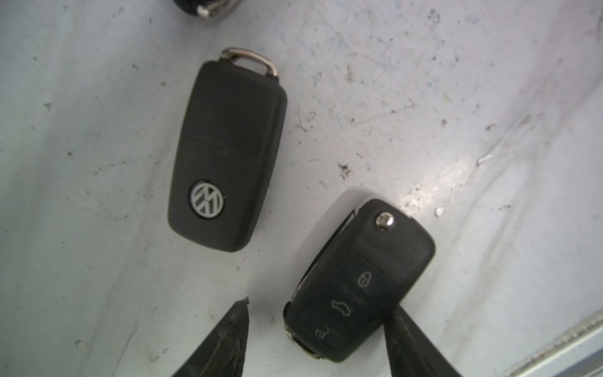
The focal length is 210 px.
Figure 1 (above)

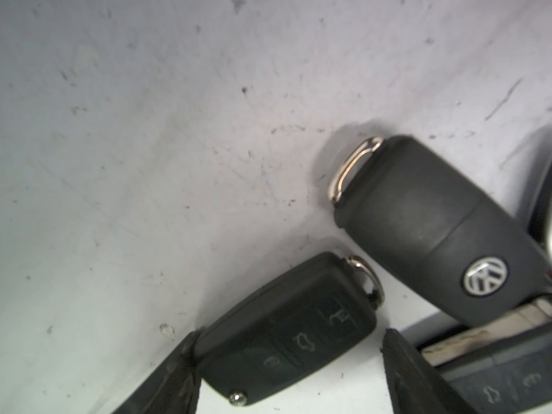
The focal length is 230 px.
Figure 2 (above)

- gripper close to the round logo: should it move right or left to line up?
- Right
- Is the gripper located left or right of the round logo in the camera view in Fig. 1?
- Right
